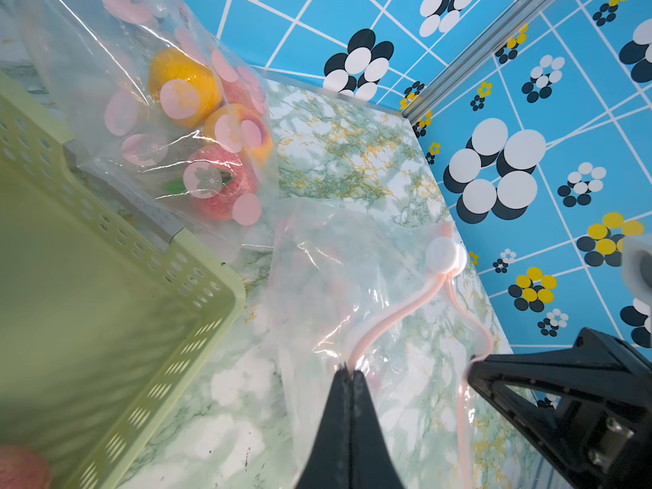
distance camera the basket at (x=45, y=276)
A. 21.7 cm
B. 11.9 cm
A
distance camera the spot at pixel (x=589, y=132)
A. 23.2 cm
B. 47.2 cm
B
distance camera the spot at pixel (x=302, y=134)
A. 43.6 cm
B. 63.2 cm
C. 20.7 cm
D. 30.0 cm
A
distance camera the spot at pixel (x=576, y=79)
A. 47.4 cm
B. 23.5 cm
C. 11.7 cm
A
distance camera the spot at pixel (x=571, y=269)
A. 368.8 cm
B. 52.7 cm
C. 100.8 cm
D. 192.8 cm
B
